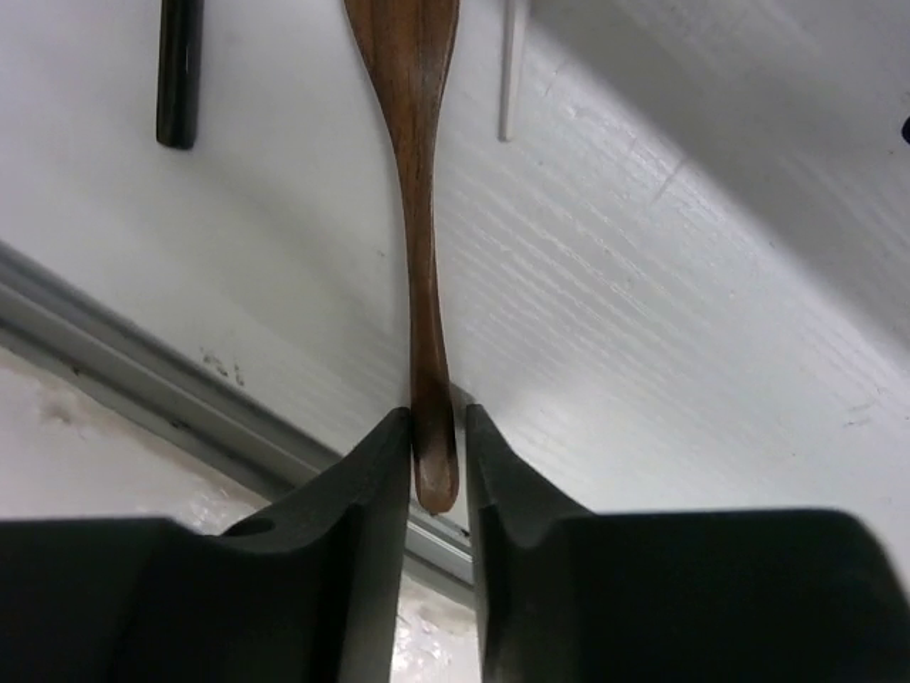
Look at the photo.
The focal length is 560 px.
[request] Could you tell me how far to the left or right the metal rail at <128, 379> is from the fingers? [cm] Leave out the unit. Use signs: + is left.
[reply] +8.1
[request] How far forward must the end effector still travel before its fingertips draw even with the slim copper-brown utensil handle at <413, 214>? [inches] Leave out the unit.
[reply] 0.9
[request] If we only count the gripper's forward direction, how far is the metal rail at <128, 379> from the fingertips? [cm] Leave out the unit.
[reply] 0.7
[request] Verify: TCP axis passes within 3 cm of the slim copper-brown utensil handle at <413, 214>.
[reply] Nope.
